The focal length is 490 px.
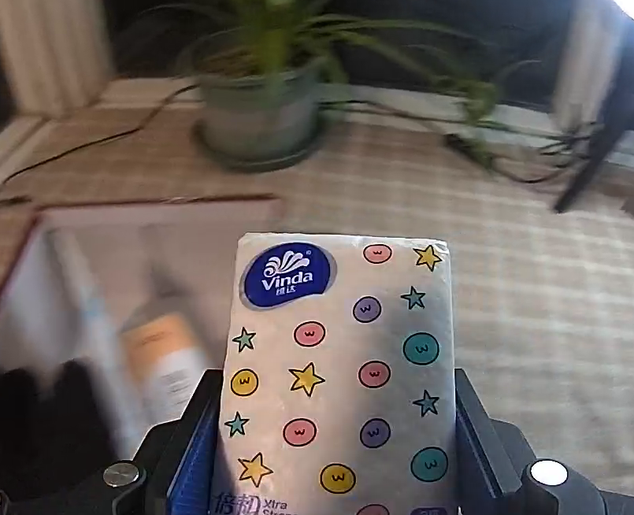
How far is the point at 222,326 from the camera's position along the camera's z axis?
1.251 ft

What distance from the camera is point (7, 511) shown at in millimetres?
65

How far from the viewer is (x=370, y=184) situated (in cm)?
50.9

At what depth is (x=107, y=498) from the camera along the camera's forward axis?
7.1 cm

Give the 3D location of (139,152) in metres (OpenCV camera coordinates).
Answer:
(-0.223, -0.131, 0.570)

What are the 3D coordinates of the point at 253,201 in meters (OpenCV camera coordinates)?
(-0.044, -0.039, 0.337)

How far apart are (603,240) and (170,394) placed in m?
0.436

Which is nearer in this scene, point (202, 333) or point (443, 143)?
point (202, 333)

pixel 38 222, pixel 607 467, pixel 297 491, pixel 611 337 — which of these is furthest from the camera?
pixel 611 337

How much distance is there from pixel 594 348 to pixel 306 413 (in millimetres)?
344

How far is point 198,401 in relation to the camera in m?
0.107

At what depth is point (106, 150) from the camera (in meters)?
0.580

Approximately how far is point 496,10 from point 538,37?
6.4 centimetres

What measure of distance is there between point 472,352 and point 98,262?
0.314 metres

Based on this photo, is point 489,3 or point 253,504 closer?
point 253,504

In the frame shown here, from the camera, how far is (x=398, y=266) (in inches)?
4.70

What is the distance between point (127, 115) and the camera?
63.8 cm

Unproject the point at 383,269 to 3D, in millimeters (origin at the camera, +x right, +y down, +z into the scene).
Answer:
(17, 3, 119)

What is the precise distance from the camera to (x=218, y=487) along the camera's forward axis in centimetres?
9.8

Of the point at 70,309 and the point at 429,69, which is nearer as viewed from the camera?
the point at 70,309

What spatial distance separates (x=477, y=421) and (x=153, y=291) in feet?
1.177

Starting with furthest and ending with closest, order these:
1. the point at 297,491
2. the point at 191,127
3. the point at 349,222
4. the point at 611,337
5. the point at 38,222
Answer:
the point at 191,127 → the point at 349,222 → the point at 611,337 → the point at 38,222 → the point at 297,491

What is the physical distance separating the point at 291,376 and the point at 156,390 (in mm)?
164
